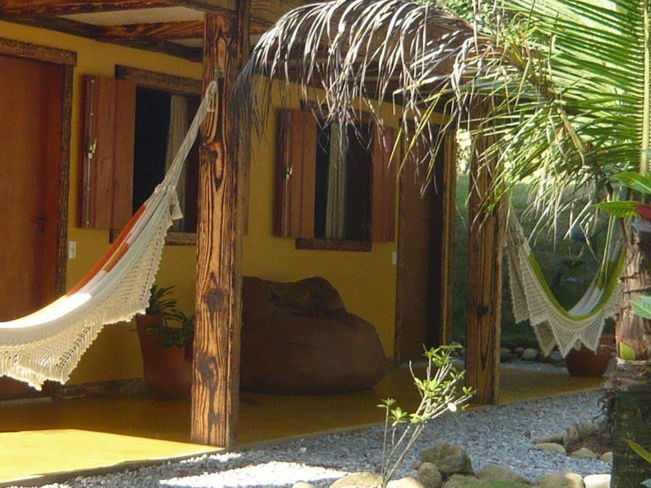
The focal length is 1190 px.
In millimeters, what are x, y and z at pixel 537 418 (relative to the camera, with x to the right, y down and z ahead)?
(1218, 1009, 6957)

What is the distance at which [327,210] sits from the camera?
8.88 m

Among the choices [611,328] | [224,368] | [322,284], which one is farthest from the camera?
[611,328]

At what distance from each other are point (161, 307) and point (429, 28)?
2.89 metres

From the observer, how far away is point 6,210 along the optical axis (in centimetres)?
632

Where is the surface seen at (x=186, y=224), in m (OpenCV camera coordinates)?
(-0.89, -0.12, 7.54)

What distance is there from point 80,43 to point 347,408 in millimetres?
2545

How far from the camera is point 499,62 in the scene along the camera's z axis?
4.19m

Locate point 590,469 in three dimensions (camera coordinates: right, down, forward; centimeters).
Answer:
(120, 102, 549)

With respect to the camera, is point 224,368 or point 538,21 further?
point 224,368

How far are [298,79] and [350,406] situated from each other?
1.91 meters

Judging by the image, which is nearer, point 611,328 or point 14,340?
point 14,340

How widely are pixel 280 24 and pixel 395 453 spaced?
6.96 feet

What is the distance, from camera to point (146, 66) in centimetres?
705

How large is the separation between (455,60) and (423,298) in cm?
600

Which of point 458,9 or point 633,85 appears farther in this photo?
point 458,9

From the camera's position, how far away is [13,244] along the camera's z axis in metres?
6.38

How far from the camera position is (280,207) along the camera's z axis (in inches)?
323

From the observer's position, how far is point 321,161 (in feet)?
29.1

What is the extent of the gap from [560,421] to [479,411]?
0.48 m

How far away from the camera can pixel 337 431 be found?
5.90 m

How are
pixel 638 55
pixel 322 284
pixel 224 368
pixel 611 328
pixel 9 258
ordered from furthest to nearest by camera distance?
pixel 611 328, pixel 322 284, pixel 9 258, pixel 224 368, pixel 638 55

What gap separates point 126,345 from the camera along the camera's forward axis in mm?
7007
